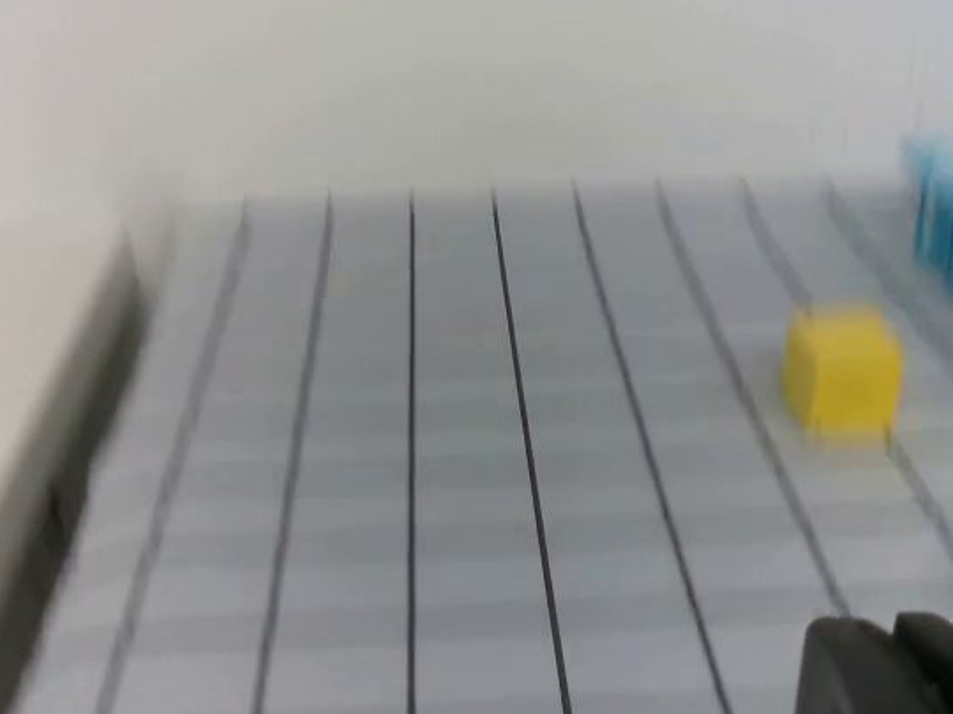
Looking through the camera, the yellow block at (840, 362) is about 46 cm away.
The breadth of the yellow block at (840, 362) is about 5 cm.
